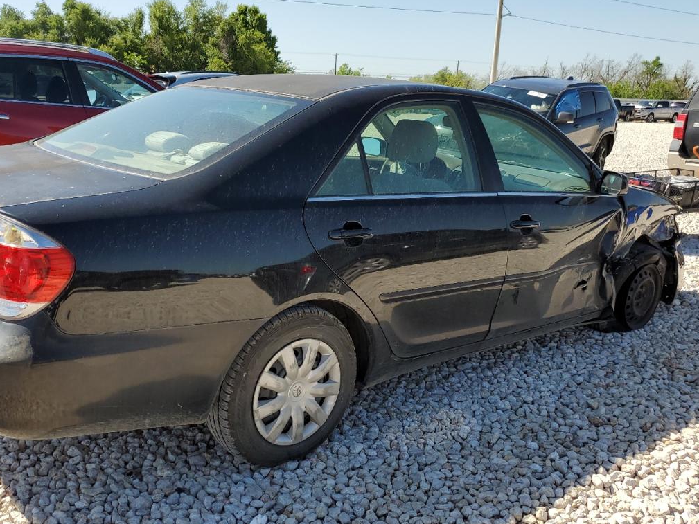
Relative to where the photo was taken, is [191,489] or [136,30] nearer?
[191,489]

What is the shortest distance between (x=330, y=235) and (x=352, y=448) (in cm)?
105

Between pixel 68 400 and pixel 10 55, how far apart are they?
16.8 feet

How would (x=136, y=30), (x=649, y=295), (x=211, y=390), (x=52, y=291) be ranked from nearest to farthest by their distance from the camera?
(x=52, y=291) < (x=211, y=390) < (x=649, y=295) < (x=136, y=30)

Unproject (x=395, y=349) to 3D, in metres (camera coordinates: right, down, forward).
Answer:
(0.22, 0.41, 3.06)

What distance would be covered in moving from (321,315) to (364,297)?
236mm

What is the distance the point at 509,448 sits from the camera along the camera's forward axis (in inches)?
124

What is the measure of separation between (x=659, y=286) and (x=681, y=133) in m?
5.21

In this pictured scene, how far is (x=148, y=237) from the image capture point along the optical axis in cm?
221

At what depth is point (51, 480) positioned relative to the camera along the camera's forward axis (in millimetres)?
2613

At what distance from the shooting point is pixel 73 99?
6432 mm

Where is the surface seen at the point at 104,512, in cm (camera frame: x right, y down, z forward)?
(-95, 97, 246)

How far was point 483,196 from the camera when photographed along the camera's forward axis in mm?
3321

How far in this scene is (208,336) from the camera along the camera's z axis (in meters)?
2.35

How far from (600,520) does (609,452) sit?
1.93 ft

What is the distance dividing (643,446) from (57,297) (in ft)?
9.06

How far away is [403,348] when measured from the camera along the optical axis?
122 inches

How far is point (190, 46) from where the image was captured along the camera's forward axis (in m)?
36.6

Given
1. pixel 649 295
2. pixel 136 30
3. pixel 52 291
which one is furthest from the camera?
pixel 136 30

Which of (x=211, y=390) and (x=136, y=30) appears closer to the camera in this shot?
(x=211, y=390)

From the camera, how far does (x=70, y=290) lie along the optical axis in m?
2.07

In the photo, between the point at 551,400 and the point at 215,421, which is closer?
the point at 215,421

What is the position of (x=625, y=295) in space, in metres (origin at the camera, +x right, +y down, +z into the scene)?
(1.90, 0.24, 4.59)
